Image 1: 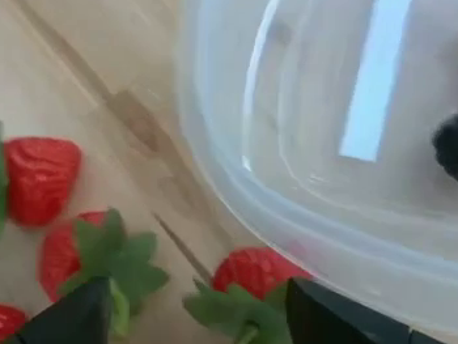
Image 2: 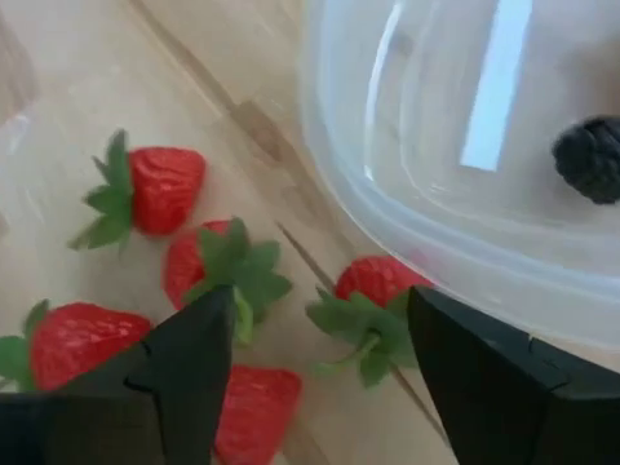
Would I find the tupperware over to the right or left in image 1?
right
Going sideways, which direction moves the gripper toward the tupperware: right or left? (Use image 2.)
right
